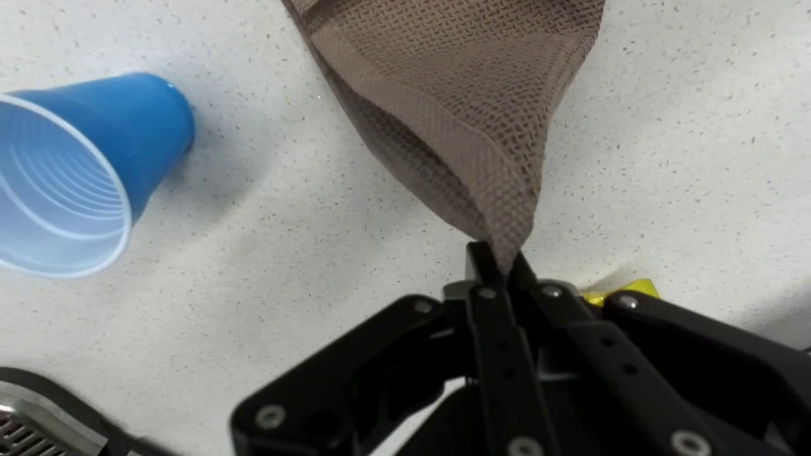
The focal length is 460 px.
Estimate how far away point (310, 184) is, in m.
0.338
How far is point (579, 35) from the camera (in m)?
0.262
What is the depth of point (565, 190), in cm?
34.1
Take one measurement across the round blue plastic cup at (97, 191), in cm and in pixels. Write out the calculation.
True span ≈ 10.3 cm
Edges: (97, 80), (97, 272)
Span in the image = 272 − 80 = 192 px
